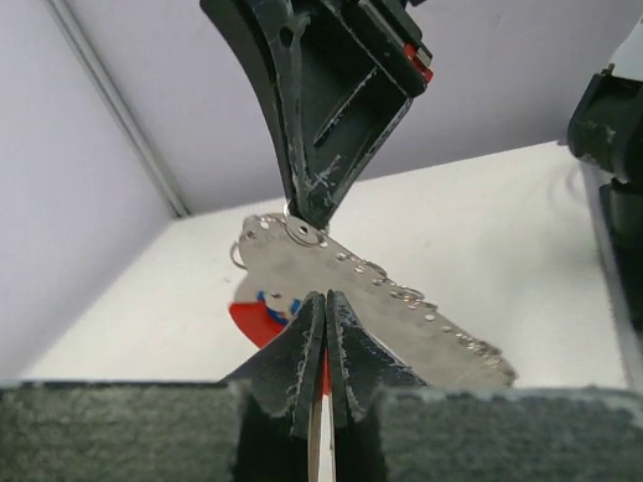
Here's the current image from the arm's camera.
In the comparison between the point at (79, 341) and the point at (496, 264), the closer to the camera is the point at (496, 264).
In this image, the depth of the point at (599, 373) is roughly 34cm.
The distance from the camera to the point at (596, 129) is 36cm.
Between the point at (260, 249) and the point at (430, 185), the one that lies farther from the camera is the point at (430, 185).
